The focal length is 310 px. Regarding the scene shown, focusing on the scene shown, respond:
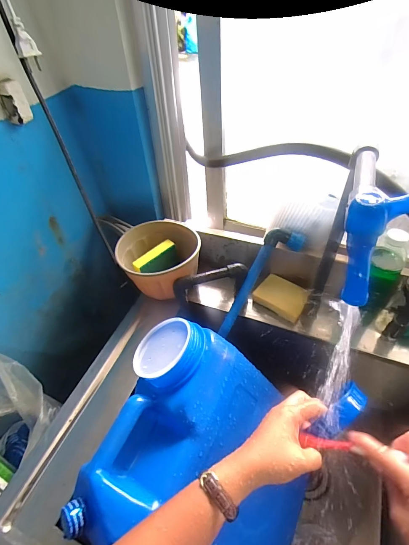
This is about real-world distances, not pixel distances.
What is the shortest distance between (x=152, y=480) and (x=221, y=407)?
13.2 cm

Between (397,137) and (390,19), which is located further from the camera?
(397,137)

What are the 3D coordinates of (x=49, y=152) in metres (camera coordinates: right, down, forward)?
(-0.286, -0.222, 0.571)

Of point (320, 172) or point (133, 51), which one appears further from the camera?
point (320, 172)

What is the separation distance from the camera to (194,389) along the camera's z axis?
0.45 meters

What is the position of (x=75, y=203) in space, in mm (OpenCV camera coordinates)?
(-274, -147, 661)

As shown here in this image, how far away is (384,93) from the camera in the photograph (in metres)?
0.52

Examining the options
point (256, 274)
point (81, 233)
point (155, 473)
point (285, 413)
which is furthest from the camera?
point (81, 233)

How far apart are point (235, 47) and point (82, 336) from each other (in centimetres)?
69.6

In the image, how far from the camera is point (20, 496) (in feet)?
1.49

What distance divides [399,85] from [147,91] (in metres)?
0.43

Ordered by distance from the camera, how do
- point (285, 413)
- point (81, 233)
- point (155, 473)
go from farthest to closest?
point (81, 233) → point (155, 473) → point (285, 413)

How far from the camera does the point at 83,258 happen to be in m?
0.73

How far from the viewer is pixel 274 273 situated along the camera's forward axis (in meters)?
0.68

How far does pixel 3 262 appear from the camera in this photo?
1.897 ft

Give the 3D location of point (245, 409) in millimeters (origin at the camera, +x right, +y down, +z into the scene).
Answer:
(64, 216, 488)

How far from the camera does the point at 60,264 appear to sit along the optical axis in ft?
2.22

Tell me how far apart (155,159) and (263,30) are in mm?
299

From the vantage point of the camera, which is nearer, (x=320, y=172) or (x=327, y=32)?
(x=327, y=32)

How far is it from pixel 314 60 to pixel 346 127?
0.13 metres

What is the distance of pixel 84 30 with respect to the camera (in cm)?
52.3

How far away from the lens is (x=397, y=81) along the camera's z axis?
497 millimetres

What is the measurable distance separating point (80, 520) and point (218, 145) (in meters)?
0.68
